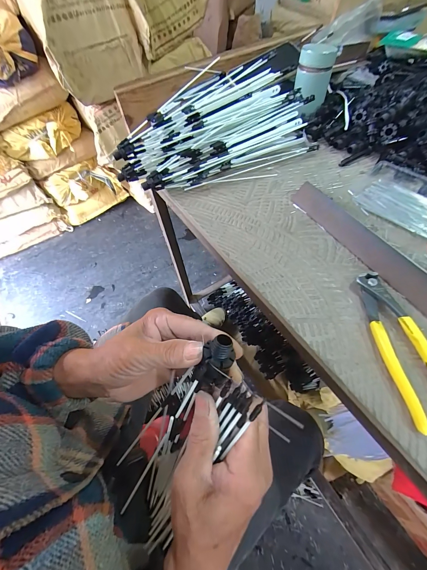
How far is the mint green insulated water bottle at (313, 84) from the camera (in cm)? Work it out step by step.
Edge pixels: (321, 43), (301, 115)
Physical span ≈ 14.1 cm
Span in the image = sqrt((321 - 301)^2 + (115 - 43)^2) = 75 px
Focal length ≈ 250 px
Depth = focal length * physical span / span in the image = 250 * 14.1 / 75 = 47.0 cm
